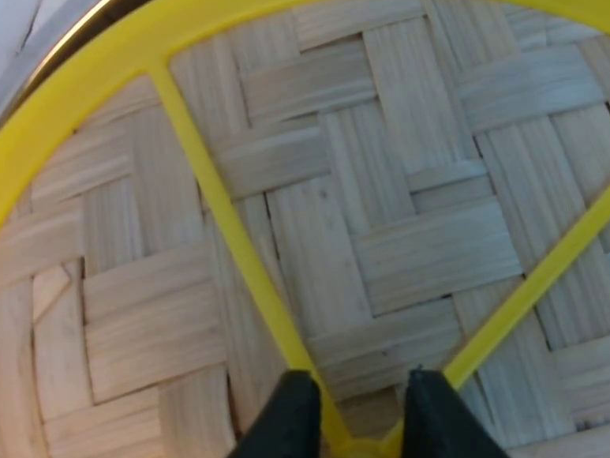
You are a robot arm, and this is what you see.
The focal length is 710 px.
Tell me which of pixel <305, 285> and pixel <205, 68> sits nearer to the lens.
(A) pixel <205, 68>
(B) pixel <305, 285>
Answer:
B
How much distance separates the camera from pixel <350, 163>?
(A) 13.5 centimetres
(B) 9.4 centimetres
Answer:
A
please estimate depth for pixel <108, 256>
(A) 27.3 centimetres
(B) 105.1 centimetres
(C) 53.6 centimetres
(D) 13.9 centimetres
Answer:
D
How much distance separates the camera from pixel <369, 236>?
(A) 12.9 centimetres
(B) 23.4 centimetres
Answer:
A
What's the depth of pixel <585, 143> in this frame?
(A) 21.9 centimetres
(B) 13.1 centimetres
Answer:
B
